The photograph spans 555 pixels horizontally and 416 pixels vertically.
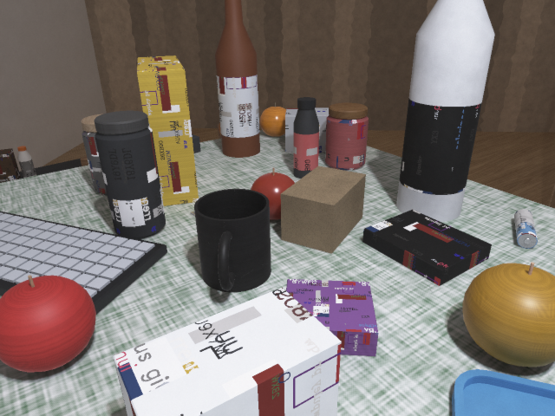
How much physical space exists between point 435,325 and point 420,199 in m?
0.22

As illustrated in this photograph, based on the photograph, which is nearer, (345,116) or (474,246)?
(474,246)

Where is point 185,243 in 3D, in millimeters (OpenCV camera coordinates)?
(-116, 45, 534)

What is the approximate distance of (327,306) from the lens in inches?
14.90

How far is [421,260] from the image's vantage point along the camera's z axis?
0.46m

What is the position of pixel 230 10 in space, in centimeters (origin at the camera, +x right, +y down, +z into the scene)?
(-8.1, -33.9, 73.3)

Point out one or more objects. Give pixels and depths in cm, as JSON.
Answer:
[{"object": "jar", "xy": [346, 136], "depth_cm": 72.1}, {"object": "bottle", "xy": [305, 138], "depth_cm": 68.9}, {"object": "mug", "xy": [239, 236], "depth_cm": 41.5}]

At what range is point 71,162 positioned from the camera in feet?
6.41

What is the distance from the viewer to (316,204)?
0.49 meters

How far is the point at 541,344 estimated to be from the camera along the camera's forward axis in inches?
12.20

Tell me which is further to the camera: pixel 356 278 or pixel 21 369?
pixel 356 278

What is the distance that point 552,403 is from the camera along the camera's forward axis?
31.3 cm

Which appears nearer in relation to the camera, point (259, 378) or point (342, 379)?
point (259, 378)

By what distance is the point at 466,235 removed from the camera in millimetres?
501

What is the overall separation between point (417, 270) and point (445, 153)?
6.39 inches

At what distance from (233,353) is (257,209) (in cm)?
22.9

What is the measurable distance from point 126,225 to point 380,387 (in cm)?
35.5

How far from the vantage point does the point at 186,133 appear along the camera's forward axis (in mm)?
597
